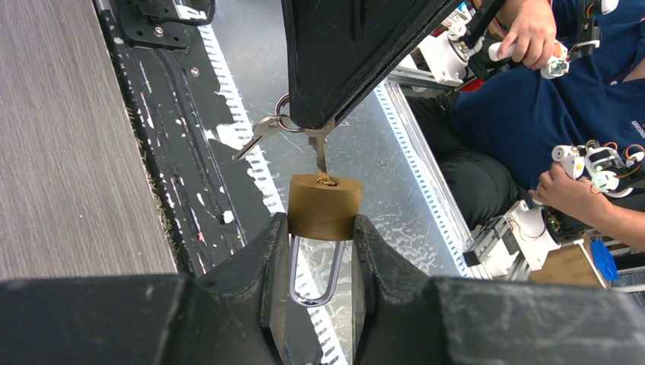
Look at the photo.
**Question:** Can I get the width of the brass padlock at pixel (323, 199)?
**Answer:** 2.9 cm

**Question:** Q: distance between the brass padlock at pixel (323, 199) and the key at pixel (267, 128)?
**Answer:** 3.5 cm

